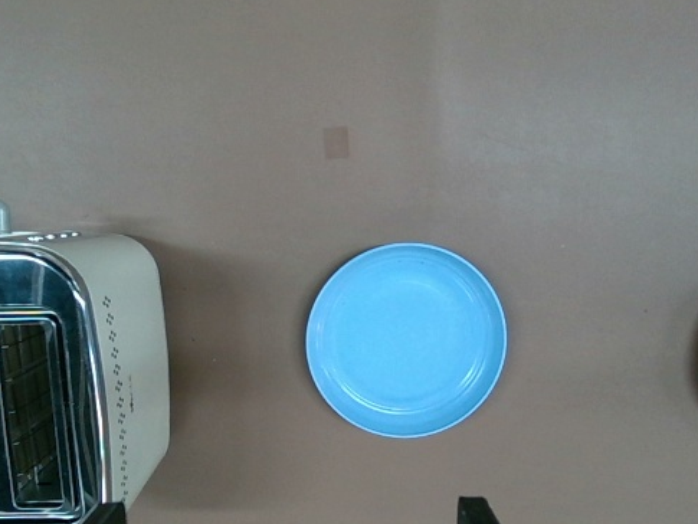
### Guess how far the blue plate @ (406, 339) is from the lens.
About 22.3 in

### how wide would u say the blue plate @ (406, 339) is
About 7.9 in

### What's the depth of the toaster @ (125, 353) in this frame?
About 17.4 in

### What distance separates the toaster @ (125, 353) from the blue plate @ (406, 339)?
About 10.6 in

